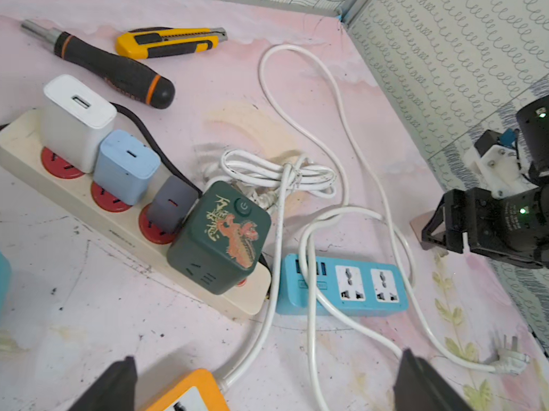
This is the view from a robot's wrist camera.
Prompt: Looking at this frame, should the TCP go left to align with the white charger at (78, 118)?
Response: yes

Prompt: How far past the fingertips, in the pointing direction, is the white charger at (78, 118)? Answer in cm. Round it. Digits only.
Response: 18

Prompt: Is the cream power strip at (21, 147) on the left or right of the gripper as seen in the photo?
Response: left

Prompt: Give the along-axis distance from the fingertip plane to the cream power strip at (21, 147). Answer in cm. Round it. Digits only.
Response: 20

